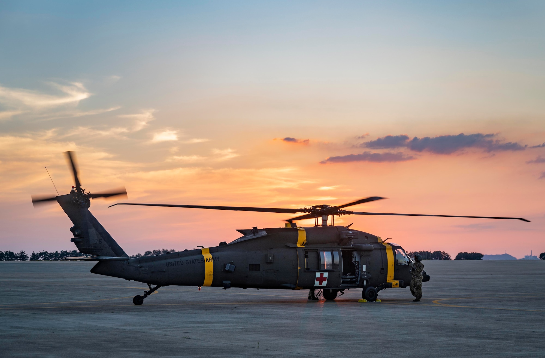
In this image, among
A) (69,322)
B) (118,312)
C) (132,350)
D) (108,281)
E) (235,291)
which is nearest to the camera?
(132,350)

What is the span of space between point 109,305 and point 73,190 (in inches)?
212

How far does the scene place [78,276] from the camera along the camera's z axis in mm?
61219

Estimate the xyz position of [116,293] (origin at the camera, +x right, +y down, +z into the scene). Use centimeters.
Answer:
(-934, 686, 3394)

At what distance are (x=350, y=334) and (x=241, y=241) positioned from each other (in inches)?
470

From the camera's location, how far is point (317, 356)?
1287 cm

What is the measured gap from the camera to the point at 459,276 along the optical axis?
61.6 m

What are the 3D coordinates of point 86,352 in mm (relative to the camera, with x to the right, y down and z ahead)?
(-4274, 3989, 13047)

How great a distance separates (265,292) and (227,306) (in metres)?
11.3

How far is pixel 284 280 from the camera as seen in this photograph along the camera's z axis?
2778 centimetres

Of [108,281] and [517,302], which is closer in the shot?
[517,302]

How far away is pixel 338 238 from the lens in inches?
1150

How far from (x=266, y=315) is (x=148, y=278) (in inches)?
249

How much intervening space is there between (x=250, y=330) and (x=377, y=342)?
13.4ft

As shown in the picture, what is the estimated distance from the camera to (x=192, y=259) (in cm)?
2602

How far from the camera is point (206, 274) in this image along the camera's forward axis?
1029 inches

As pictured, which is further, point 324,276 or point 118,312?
point 324,276

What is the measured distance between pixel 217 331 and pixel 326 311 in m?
7.78

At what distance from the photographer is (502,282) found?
157 ft

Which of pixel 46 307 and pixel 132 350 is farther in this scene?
pixel 46 307

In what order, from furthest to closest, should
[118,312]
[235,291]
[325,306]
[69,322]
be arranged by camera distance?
[235,291] > [325,306] > [118,312] > [69,322]

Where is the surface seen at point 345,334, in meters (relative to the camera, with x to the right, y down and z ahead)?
(2.10, 4.50, 16.39)

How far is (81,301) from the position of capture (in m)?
27.8
